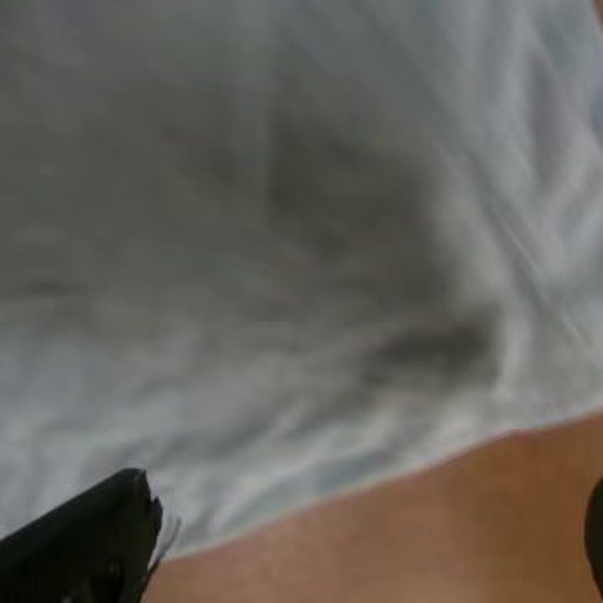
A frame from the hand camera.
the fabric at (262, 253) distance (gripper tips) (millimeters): 52
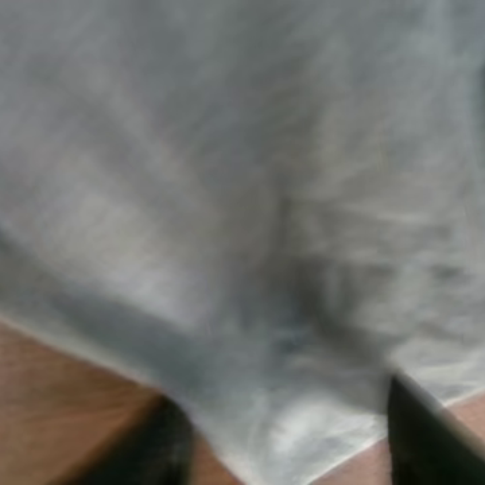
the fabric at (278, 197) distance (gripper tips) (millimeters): 46
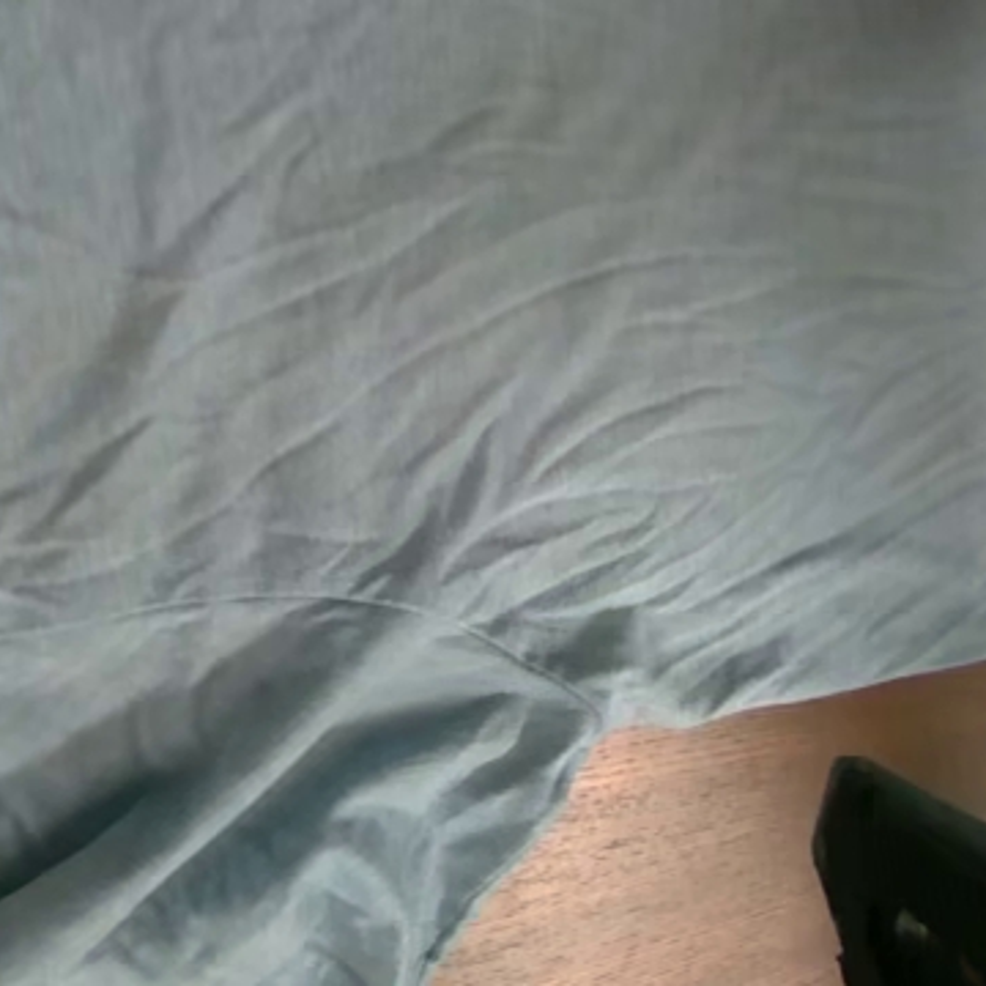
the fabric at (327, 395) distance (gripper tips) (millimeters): 152
